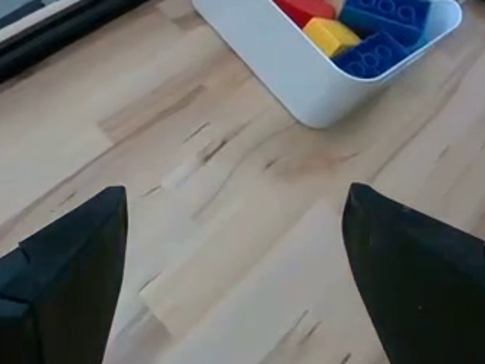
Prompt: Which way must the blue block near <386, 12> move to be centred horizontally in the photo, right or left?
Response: left

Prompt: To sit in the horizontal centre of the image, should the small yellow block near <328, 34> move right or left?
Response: left

